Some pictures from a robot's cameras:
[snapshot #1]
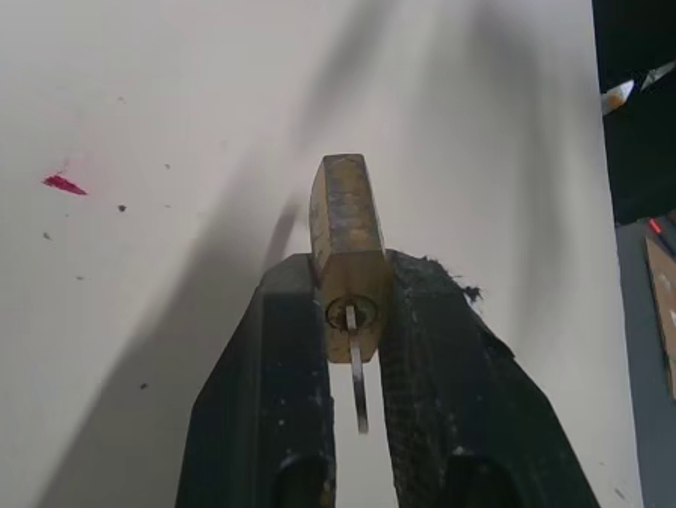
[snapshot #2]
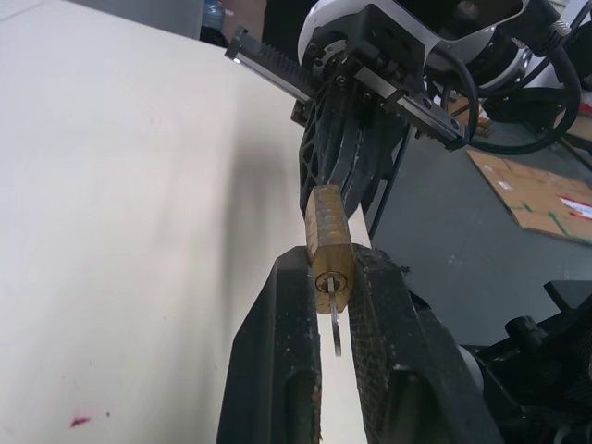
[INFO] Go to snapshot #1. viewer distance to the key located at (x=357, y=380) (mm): 96
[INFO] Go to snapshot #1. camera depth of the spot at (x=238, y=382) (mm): 70
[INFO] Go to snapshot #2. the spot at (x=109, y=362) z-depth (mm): 172
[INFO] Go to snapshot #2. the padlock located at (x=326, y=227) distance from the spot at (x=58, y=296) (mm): 167
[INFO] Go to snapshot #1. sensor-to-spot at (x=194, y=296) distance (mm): 111
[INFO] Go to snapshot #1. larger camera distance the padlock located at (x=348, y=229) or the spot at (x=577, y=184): spot at (x=577, y=184)
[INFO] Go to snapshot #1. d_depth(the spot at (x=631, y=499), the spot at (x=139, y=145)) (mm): 61
